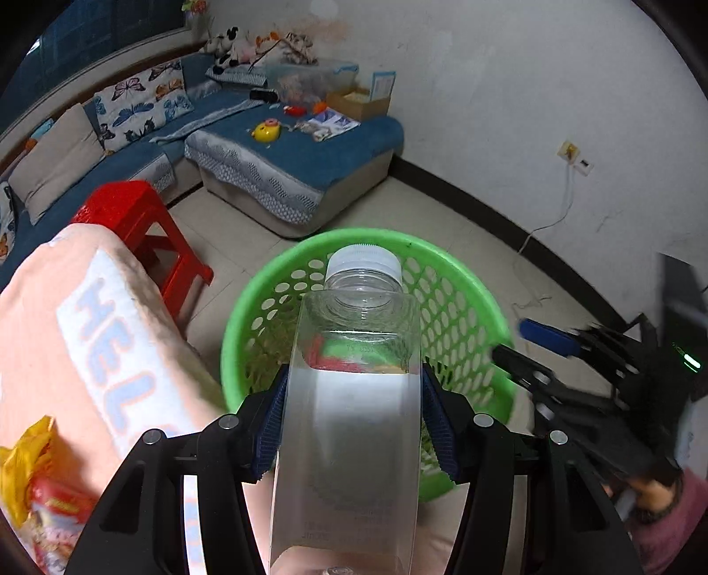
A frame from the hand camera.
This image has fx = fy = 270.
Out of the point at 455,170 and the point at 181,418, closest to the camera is the point at 181,418.
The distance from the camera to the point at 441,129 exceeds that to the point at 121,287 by 88.1 centimetres.
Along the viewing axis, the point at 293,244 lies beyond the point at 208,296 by 16.9 centimetres.
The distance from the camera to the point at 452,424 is 7.5 centimetres.
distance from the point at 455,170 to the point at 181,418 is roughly 142.5 centimetres
